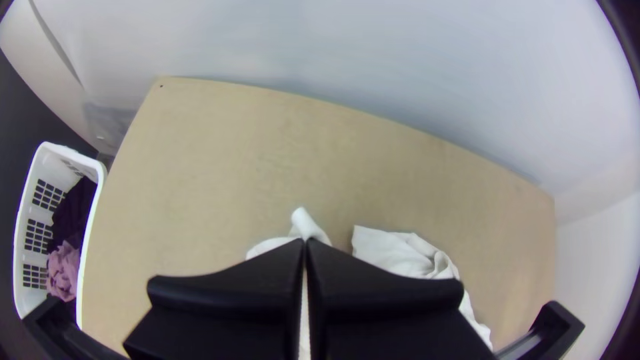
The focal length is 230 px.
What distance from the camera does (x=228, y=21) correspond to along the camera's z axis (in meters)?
0.279

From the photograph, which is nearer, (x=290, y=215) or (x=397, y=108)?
(x=290, y=215)

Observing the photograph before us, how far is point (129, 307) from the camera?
24.8cm

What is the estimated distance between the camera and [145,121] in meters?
0.351

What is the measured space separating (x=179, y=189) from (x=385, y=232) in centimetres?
31.4

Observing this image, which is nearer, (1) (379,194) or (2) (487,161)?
(1) (379,194)

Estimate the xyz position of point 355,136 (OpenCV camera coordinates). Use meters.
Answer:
(0.089, -0.082, 0.381)

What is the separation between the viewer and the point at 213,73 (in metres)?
0.384

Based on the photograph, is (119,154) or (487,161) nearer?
(119,154)

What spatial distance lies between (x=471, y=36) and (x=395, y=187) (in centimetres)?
28.1

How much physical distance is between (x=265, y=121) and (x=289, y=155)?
0.076 m

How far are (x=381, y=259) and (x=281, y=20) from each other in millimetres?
371

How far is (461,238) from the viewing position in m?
0.343

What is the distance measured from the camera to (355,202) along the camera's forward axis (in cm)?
34.4

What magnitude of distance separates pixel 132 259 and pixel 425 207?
0.492 meters

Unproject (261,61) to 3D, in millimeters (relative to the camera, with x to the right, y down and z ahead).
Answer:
(-73, -213, 353)

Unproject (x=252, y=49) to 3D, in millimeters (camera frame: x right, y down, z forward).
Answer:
(-86, -227, 331)

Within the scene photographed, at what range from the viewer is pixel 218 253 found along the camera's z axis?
298 millimetres

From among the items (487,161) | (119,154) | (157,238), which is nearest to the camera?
(157,238)

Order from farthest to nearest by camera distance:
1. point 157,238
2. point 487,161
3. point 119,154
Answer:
point 487,161, point 119,154, point 157,238

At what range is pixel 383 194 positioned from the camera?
1.157 feet

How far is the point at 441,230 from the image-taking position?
34.4cm

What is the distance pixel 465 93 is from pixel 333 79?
0.817ft
